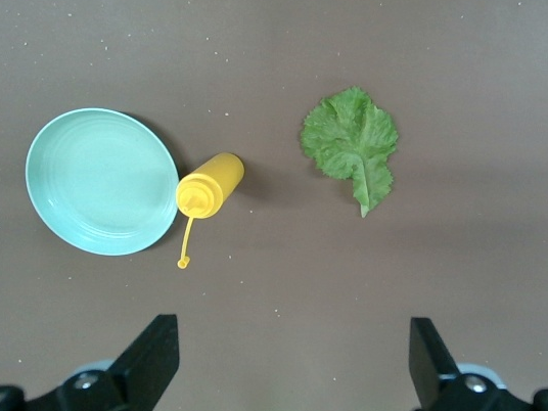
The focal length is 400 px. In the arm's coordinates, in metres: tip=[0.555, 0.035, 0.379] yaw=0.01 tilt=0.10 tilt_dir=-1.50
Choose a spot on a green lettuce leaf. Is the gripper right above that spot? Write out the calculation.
Green lettuce leaf: at (352, 139)
Going straight down, the gripper lands at: (310, 165)
Offset right in the image ≈ 0.055 m
Offset up in the image ≈ 0.036 m
Image right, in the arm's axes = (cos(yaw), sin(yaw)) = (cos(0.01), sin(0.01)) = (1.000, 0.010)
Image up, in the arm's axes = (-sin(yaw), cos(yaw)) = (-0.010, 1.000)
Move = offset right × image right + offset up × image up = 0.055 × (1.000, 0.010) + 0.036 × (-0.010, 1.000) = (0.055, 0.037) m
New position = tip + move = (0.555, 0.035) + (0.055, 0.037) = (0.610, 0.072) m
Length of the move = √(0.055² + 0.037²) = 0.066 m
Lined up (within 0.02 m)? 0.066 ≥ 0.02, so no
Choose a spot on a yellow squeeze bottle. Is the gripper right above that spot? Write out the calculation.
Yellow squeeze bottle: at (211, 185)
Going straight down, the gripper lands at: (310, 165)
Offset right in the image ≈ -0.097 m
Offset up in the image ≈ 0.007 m (measured in the arm's xy plane; from this camera angle, the point appears below the landing spot)
Image right, in the arm's axes = (cos(yaw), sin(yaw)) = (cos(0.01), sin(0.01)) = (1.000, 0.010)
Image up, in the arm's axes = (-sin(yaw), cos(yaw)) = (-0.010, 1.000)
Move = offset right × image right + offset up × image up = -0.097 × (1.000, 0.010) + 0.007 × (-0.010, 1.000) = (-0.097, 0.006) m
New position = tip + move = (0.555, 0.035) + (-0.097, 0.006) = (0.458, 0.041) m
Length of the move = √((-0.097)² + 0.006²) = 0.097 m
Lined up (within 0.02 m)? 0.097 ≥ 0.02, so no
